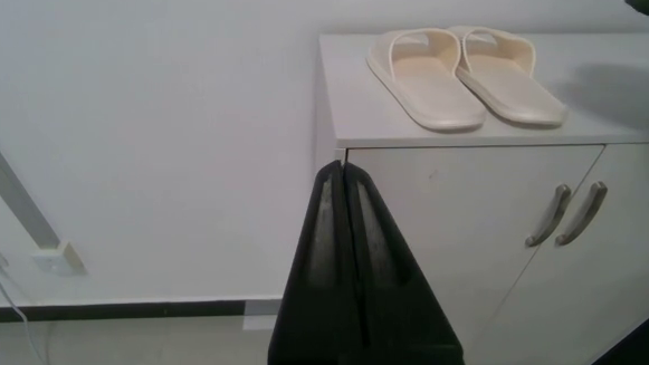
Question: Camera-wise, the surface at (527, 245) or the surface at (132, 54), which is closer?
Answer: Measured from the camera, the closer of the surface at (527, 245) and the surface at (132, 54) is the surface at (527, 245).

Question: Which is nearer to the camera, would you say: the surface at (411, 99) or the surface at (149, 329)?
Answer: Checking the surface at (411, 99) against the surface at (149, 329), the one with less depth is the surface at (411, 99).

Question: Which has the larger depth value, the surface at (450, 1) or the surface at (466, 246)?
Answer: Of the surface at (450, 1) and the surface at (466, 246), the more remote from the camera is the surface at (450, 1).

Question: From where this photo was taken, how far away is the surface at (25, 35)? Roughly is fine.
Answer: The scene depth at the surface at (25, 35) is 44 centimeters.

